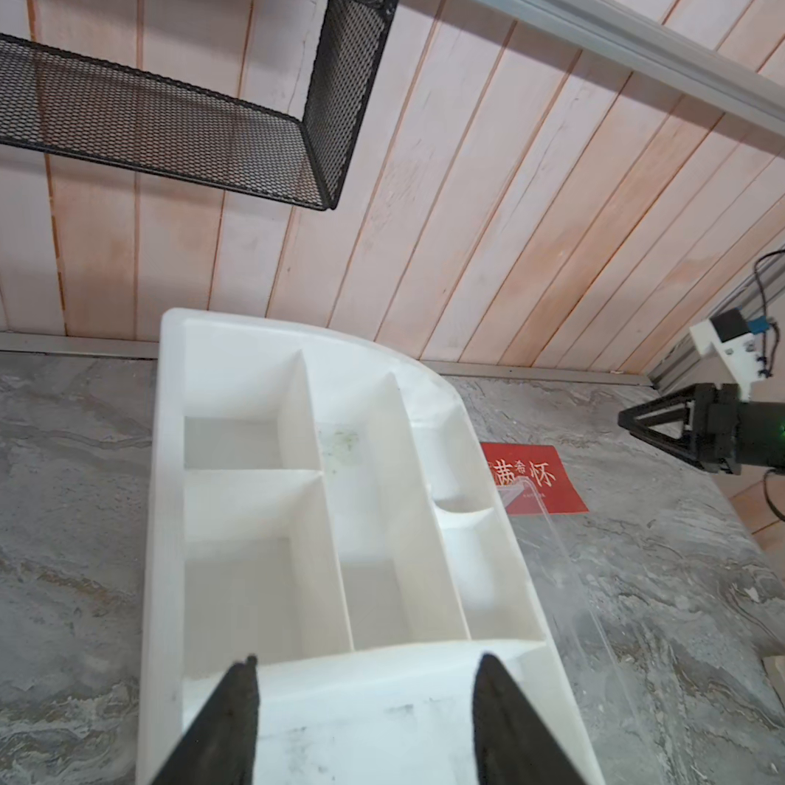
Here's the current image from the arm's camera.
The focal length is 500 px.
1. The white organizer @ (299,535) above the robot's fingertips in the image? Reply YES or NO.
YES
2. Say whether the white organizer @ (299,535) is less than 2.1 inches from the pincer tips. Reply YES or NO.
NO
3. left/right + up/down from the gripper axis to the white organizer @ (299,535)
left: 1.1 inches / down: 2.2 inches
